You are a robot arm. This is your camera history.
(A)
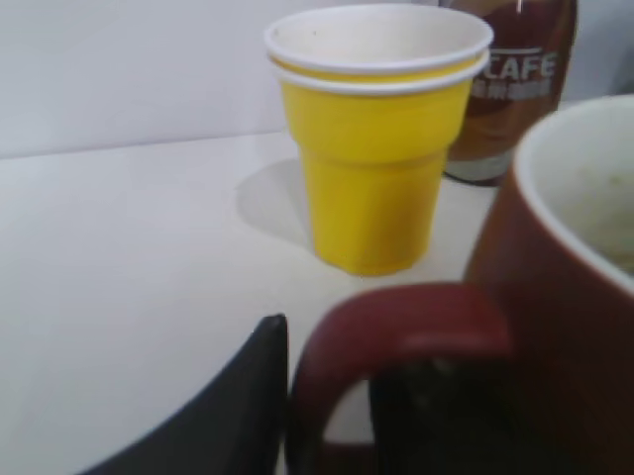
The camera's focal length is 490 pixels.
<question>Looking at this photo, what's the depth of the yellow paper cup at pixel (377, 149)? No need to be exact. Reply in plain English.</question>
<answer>It's 15 centimeters away.</answer>
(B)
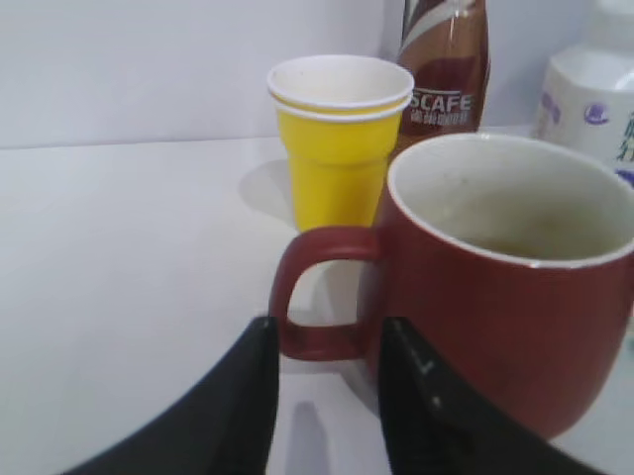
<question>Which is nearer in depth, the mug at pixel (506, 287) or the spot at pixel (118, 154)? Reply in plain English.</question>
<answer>The mug at pixel (506, 287) sits closer.</answer>
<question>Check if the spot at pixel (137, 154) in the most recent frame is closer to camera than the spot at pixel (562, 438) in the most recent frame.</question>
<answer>No</answer>
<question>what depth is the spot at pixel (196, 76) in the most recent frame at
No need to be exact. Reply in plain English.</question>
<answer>Approximately 35 centimeters.</answer>
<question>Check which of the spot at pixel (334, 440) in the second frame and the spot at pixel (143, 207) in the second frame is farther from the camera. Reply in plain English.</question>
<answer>The spot at pixel (143, 207) in the second frame is the farther one.</answer>
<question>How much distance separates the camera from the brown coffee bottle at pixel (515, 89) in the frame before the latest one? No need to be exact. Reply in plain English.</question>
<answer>About 20 centimeters from the camera.</answer>
